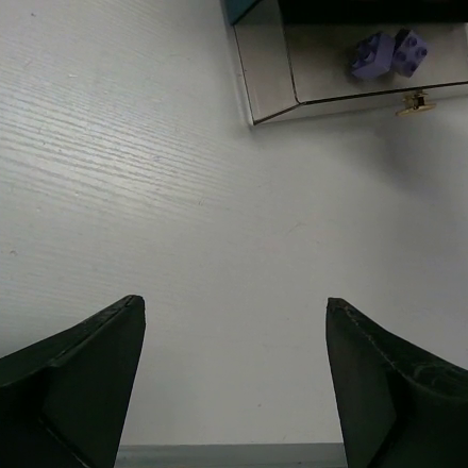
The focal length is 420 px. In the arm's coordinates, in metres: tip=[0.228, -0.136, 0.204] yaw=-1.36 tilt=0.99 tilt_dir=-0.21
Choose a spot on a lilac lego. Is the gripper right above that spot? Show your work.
Lilac lego: at (411, 52)
Going straight down, the gripper lands at: (109, 278)
Error right in the picture: about 0.268 m
Error up in the picture: about 0.212 m
Picture right, in the arm's axes = (cos(yaw), sin(yaw)) = (cos(-1.36), sin(-1.36)) = (0.209, -0.978)
Picture up, in the arm's axes = (-sin(yaw), cos(yaw)) = (0.978, 0.209)
Move = error right * picture right + error up * picture up = 0.268 * (0.209, -0.978) + 0.212 * (0.978, 0.209) = (0.263, -0.218) m
New position = tip + move = (0.228, -0.136) + (0.263, -0.218) = (0.491, -0.354) m
Length of the move = sqrt(0.263^2 + (-0.218)^2) = 0.342 m
Lined up (within 0.02 m)? 0.342 >= 0.02, so no
